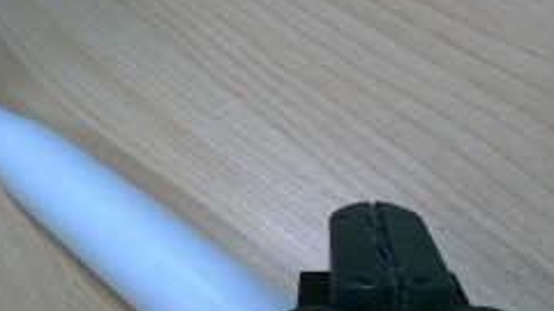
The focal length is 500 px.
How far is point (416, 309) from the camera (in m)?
0.08
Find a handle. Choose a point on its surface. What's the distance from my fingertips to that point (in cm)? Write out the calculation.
Where the fingertips would meet: at (369, 240), depth ≈ 11.2 cm
Handle: at (105, 236), depth ≈ 13.6 cm
Forward = object depth - fingertip depth = 13.6 - 11.2 = 2.4 cm
Right of the fingertips ≈ -7.0 cm
Down from the fingertips ≈ 0.0 cm
Total distance = √(forward² + right² + down²) = √(2.4² + (-7.0)² + 0.0²) = 7.4 cm
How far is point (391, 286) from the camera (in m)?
0.08
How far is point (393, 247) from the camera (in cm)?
8.9
